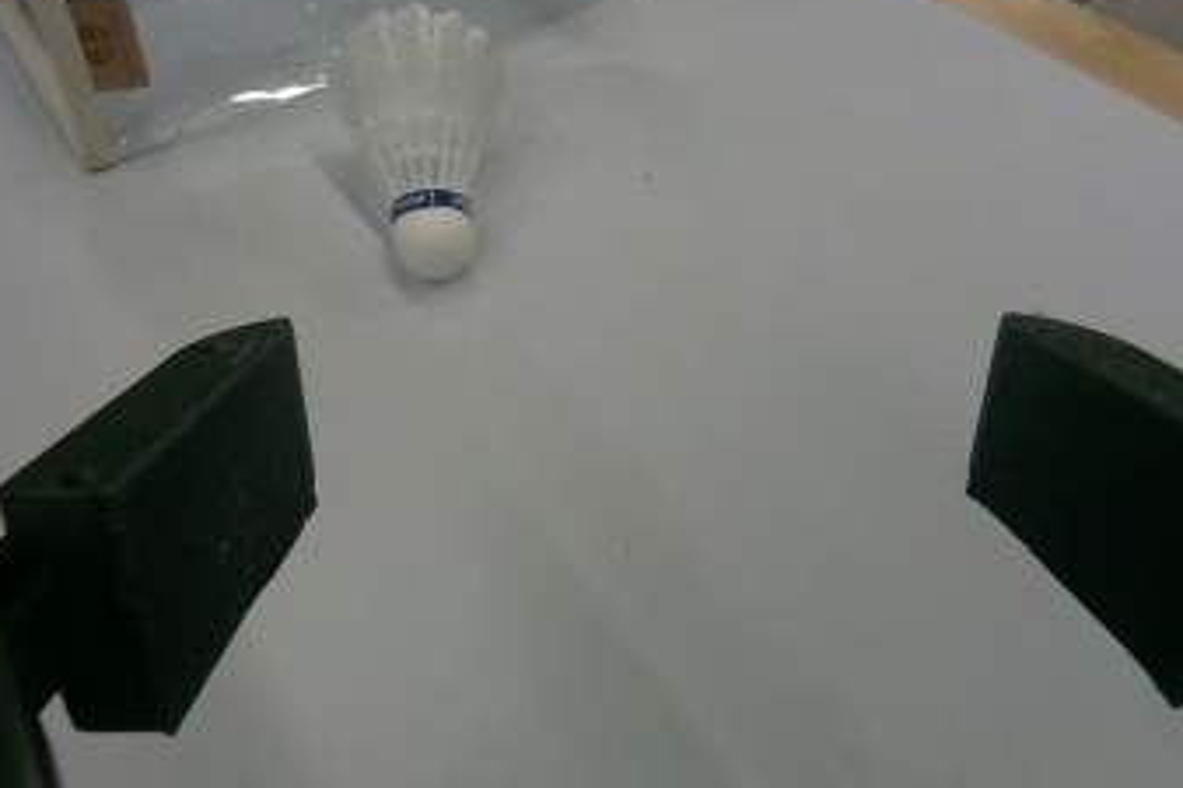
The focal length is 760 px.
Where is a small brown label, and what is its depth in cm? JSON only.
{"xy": [99, 12], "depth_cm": 24.7}
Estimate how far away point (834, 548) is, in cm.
19.8
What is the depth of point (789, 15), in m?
0.357
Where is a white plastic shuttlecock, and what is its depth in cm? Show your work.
Location: (414, 92)
Endpoints: (392, 234), (427, 12)
Size in the image = √((427 − 392)² + (234 − 12)²) = 225 px
Physical size ≈ 7.2 cm
Distance = focal length × physical size ÷ size in the image = 760 × 7.2 ÷ 225 = 24.3 cm
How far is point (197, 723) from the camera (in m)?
0.169
